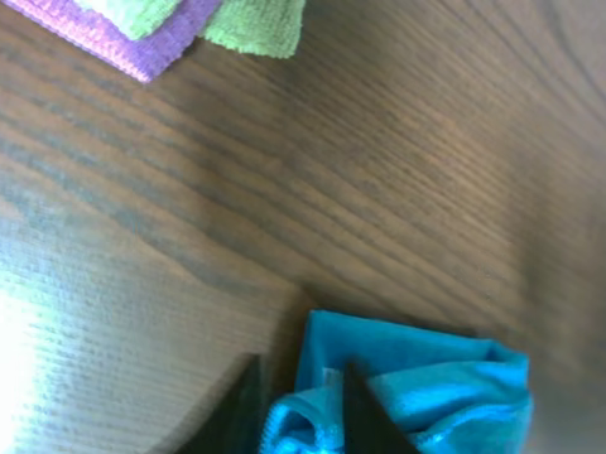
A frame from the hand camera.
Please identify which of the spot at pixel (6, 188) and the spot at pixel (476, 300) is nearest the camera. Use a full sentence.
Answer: Out of the spot at pixel (6, 188) and the spot at pixel (476, 300), closest to the camera is the spot at pixel (6, 188).
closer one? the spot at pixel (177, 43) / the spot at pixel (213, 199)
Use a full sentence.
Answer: The spot at pixel (177, 43) and the spot at pixel (213, 199) differ in depth, and the closer of them is the spot at pixel (177, 43).
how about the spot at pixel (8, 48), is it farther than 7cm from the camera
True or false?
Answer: True.
